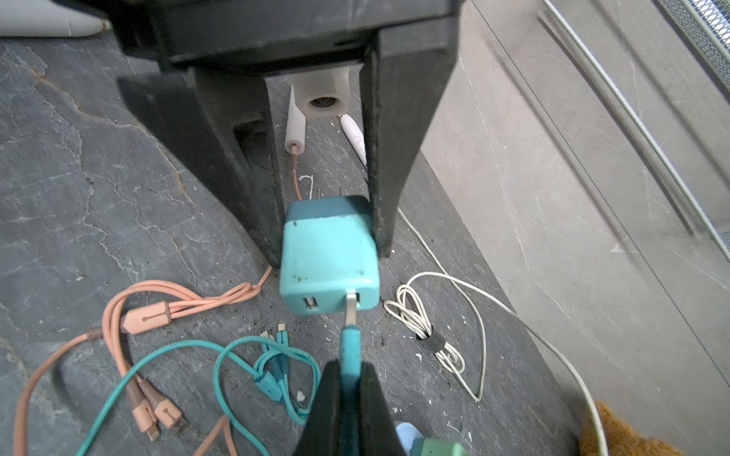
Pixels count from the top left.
Between the spot at (103, 412) and the spot at (459, 289), the greater distance from the camera belongs to the spot at (459, 289).
From the lens, the spot at (464, 258) is about 51.2 centimetres away.
Relative to the camera, the spot at (443, 185) is deeper than the spot at (375, 89) by 55.7 centimetres.
